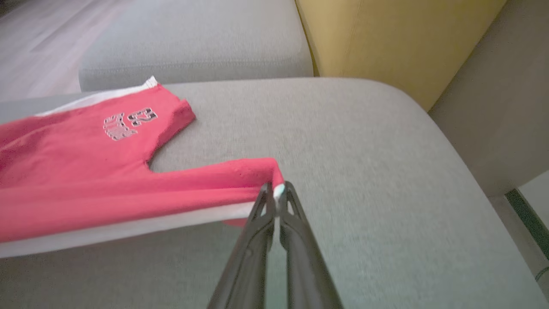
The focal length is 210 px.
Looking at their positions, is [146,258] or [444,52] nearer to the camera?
[146,258]

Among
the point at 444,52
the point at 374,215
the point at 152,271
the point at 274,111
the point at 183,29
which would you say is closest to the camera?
the point at 152,271

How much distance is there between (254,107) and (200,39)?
0.295 metres

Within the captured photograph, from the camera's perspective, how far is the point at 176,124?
0.853 feet

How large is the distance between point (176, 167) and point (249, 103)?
14.0 centimetres

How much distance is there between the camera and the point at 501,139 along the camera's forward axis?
1.355 ft

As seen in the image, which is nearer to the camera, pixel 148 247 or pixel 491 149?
pixel 148 247

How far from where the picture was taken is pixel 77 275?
0.551 ft

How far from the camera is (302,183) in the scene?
0.223m

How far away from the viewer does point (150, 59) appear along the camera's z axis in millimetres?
451

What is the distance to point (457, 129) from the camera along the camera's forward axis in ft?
1.634

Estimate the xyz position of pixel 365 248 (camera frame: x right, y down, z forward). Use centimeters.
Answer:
(8.1, 6.8, 18.9)

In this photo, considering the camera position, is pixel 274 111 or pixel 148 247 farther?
pixel 274 111

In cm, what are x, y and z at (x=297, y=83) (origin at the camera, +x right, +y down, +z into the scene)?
(3.8, -14.7, 35.1)

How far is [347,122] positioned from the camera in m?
0.287

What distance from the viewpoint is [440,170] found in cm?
24.6

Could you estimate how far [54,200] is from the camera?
0.172 meters

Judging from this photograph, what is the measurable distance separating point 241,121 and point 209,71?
10.20 inches

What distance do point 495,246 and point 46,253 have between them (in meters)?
0.414

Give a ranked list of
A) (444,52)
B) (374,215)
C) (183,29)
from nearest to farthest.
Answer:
(374,215) < (444,52) < (183,29)

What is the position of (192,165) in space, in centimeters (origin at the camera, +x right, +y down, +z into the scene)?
(-8.9, -0.6, 23.0)

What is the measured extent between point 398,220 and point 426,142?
13.8 cm

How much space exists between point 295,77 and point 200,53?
8.46 inches
